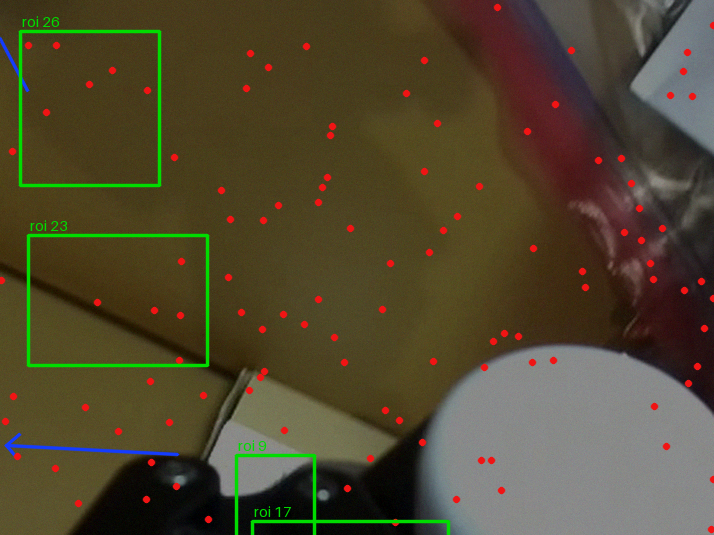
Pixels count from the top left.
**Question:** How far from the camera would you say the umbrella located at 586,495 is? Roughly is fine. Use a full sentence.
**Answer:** The estimated depth of the umbrella located at 586,495 from the camera is 4 inches.

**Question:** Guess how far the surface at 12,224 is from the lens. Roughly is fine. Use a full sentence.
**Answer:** Measured from the camera, the surface at 12,224 is 20 inches away.

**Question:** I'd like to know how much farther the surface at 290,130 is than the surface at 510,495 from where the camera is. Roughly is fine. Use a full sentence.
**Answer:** The distance from the camera to the surface at 290,130 exceeds that to the surface at 510,495 by 13 inches.

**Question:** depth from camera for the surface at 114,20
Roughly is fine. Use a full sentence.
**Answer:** In this image, the depth of the surface at 114,20 is roughly 17 inches.

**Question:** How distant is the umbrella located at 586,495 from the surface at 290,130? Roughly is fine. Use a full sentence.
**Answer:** The distance of the surface at 290,130 from the umbrella located at 586,495 is about 13 inches.

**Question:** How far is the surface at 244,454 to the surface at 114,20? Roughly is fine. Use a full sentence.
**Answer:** The actual distance between the surface at 244,454 and the surface at 114,20 is close to 8 inches.

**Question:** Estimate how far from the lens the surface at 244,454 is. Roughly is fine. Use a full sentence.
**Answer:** The surface at 244,454 is at a depth of 18 inches.

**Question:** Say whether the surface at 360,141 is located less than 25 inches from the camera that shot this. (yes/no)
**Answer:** Yes.

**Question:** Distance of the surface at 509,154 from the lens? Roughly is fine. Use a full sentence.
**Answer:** The surface at 509,154 lies at roughly 16 inches from the camera.

